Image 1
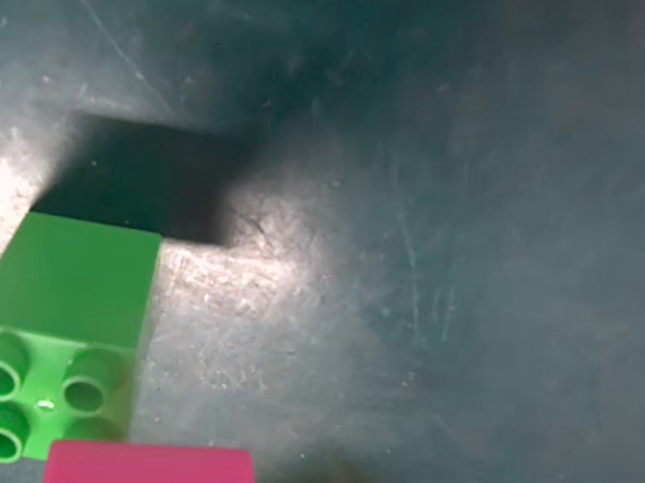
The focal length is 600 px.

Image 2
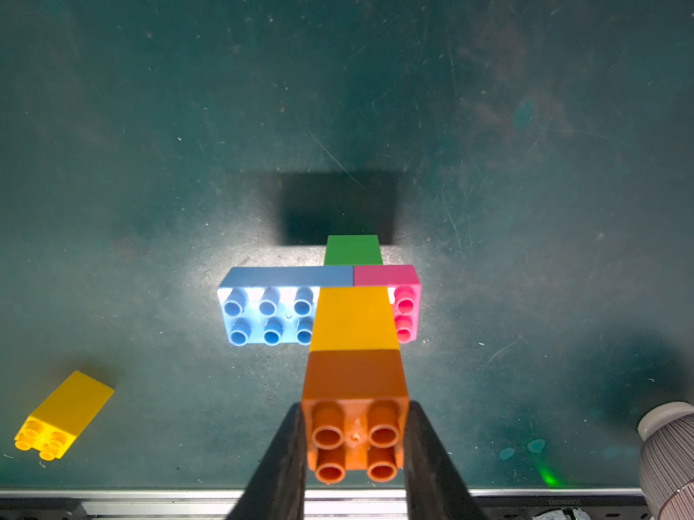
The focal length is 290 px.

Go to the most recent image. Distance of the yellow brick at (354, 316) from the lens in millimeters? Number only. 114
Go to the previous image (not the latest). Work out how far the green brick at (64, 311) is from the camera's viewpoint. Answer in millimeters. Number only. 105
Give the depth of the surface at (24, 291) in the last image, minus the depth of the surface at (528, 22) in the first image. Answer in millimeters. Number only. 86
